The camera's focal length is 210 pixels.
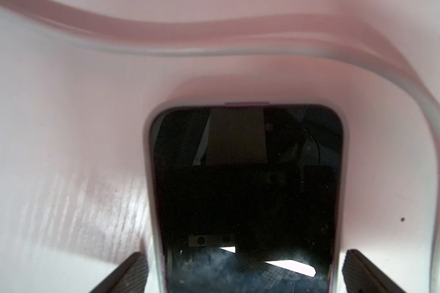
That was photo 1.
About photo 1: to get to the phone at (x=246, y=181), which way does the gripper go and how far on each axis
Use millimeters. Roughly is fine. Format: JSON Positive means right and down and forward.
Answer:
{"right_mm": 0, "down_mm": -34, "forward_mm": 8}
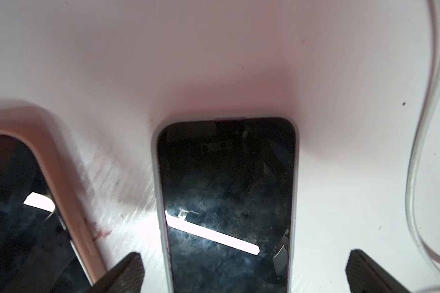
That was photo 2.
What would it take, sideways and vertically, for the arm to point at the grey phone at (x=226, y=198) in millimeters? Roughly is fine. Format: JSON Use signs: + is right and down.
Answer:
{"right_mm": -10, "down_mm": -10}
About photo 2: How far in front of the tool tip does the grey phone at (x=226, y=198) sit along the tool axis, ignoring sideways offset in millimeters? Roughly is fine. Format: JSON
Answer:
{"answer_mm": 26}
